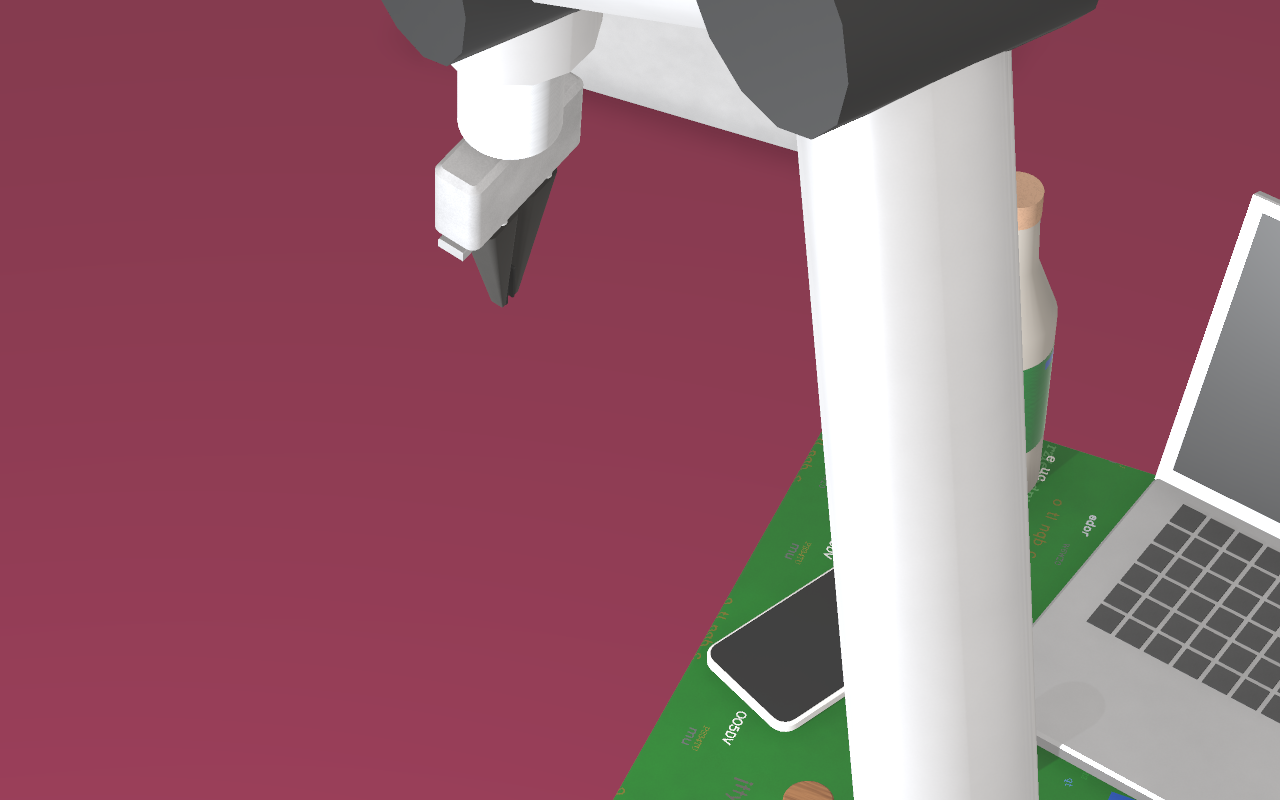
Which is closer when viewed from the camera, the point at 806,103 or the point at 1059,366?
the point at 806,103

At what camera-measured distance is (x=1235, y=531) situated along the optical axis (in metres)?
1.930

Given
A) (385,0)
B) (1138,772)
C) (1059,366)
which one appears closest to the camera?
(385,0)

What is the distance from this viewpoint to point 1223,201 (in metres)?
3.067

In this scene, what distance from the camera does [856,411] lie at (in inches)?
46.51

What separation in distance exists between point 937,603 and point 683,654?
4.857ft

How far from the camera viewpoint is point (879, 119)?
1093 mm

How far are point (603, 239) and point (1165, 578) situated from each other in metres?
1.213

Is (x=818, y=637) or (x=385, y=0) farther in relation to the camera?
(x=818, y=637)

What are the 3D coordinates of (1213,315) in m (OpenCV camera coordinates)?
(0.336, -0.050, 1.910)

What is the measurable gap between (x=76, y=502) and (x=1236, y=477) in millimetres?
1229

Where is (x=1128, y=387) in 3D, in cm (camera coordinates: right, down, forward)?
(43.5, -1.1, 290.3)

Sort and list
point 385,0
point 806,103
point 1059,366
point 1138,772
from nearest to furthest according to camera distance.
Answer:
point 806,103, point 385,0, point 1138,772, point 1059,366

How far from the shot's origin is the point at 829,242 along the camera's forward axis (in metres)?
1.142

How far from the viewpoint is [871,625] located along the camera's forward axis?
4.094 ft

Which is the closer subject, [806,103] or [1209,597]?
[806,103]

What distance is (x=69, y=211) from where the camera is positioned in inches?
121.14

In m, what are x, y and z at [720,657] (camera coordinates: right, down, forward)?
(0.046, 0.148, 1.874)

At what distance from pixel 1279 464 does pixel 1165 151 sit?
124.1 centimetres

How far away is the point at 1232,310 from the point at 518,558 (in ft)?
3.278

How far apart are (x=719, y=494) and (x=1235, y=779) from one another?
1.057 meters

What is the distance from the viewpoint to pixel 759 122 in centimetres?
311.2

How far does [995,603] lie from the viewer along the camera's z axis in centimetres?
123.7
